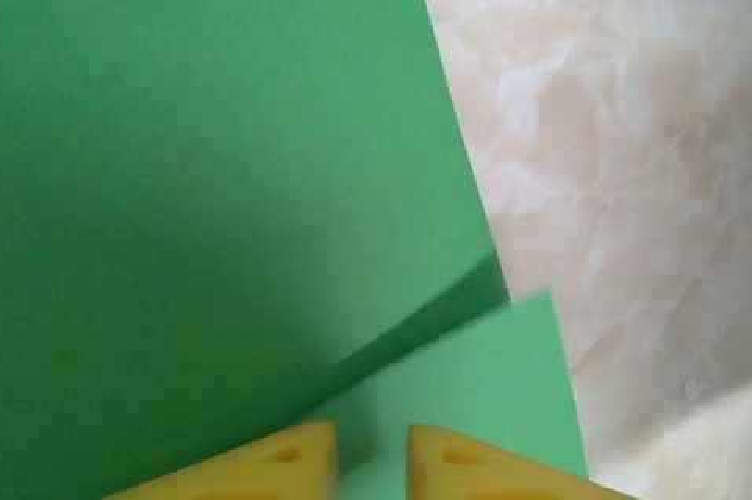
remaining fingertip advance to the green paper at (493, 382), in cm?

2.3 centimetres

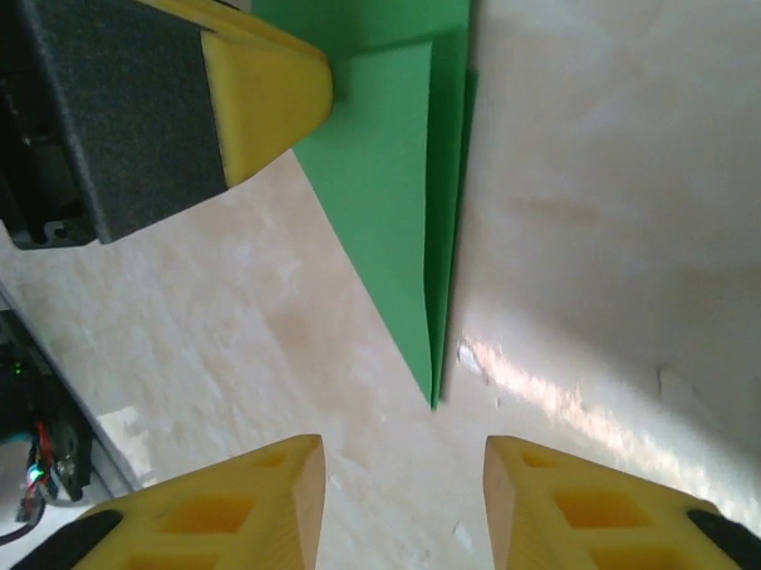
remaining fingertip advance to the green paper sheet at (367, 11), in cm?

9.4 centimetres

